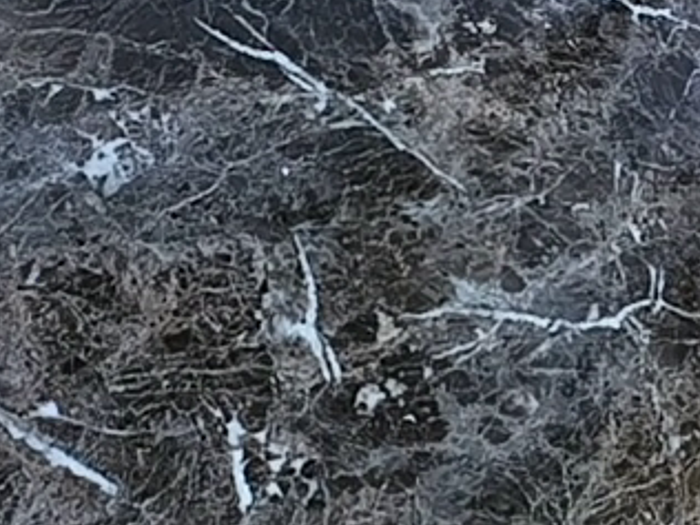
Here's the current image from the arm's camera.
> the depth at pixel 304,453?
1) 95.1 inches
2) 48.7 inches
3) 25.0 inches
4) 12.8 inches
4)
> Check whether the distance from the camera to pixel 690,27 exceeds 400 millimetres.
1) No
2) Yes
2)
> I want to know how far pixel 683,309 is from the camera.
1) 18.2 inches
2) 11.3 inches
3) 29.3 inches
1)
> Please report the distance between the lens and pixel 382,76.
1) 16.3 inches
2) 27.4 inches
1)
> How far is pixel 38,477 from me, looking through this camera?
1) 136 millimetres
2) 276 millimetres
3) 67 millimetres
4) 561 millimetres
2)
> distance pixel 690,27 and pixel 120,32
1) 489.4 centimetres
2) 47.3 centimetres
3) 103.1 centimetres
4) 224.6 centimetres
2)
